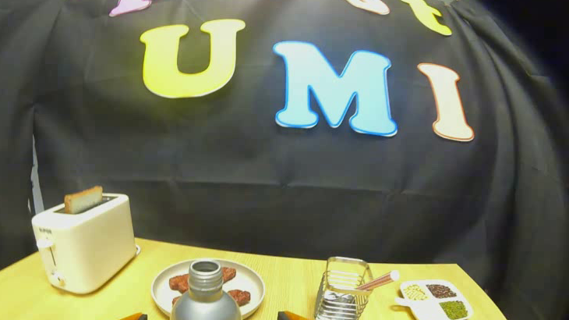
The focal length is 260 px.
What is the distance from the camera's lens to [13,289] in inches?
8.88

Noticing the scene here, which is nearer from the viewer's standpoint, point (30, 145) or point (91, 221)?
point (91, 221)

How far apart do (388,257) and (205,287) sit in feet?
2.102

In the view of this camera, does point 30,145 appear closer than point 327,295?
No

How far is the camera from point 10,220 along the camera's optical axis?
0.495m

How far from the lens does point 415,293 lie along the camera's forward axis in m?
0.391

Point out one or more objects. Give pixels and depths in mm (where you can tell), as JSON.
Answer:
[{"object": "clear glass cup", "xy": [341, 293]}, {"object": "white toaster", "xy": [83, 243], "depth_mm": 304}, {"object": "wooden table", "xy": [4, 318]}]

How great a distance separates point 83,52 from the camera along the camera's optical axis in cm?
66.5

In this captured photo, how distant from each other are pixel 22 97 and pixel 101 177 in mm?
578

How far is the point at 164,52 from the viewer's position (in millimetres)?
664

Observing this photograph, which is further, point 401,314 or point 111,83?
point 111,83

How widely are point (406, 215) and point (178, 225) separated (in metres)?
0.649

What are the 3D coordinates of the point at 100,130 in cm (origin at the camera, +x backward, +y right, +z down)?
(-66.6, -56.9, -14.4)

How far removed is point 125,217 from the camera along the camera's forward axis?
45.0 centimetres

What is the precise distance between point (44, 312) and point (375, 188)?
79.6 centimetres

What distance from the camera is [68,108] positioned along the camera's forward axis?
26.26 inches

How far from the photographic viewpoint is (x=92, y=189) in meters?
0.430

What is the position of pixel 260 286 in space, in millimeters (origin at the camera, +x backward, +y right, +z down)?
(-370, -30, 236)
